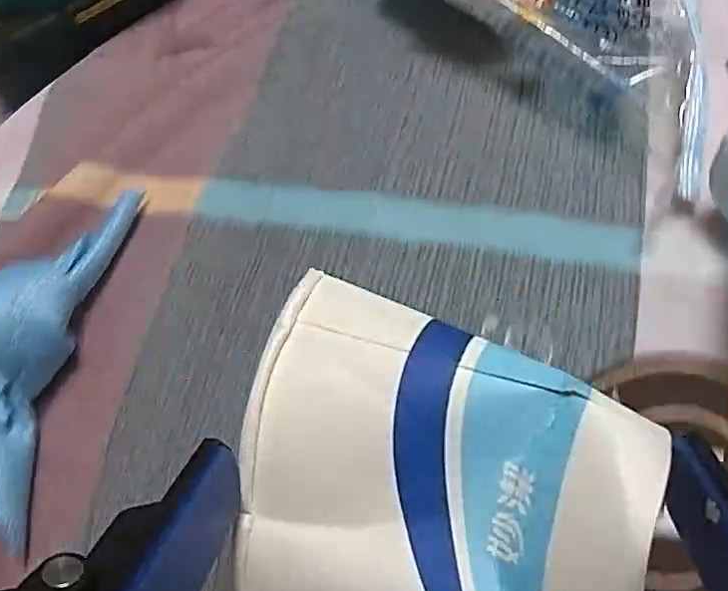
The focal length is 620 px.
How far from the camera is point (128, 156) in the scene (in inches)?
9.19

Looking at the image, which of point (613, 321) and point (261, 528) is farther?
point (613, 321)

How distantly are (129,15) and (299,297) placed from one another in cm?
22.2

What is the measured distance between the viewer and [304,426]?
11.9 cm

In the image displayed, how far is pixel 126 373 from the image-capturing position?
0.193 m

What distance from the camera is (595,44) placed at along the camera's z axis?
210mm

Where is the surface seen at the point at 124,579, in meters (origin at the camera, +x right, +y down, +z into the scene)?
(-0.036, 0.040, 0.077)

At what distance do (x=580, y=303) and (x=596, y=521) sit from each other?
0.080m

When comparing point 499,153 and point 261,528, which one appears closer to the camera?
point 261,528

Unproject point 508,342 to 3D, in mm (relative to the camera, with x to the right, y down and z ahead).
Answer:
(40, 13, 169)

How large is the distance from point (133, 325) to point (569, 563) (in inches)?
6.20

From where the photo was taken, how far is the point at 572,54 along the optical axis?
0.692 feet

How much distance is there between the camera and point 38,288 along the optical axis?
187mm

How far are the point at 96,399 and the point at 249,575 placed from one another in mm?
100

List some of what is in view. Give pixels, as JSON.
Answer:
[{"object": "clear plastic wrapper", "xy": [546, 2]}]

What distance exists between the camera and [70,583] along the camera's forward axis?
0.074 m

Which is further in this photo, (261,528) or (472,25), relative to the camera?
(472,25)

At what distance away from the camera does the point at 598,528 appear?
10.2cm
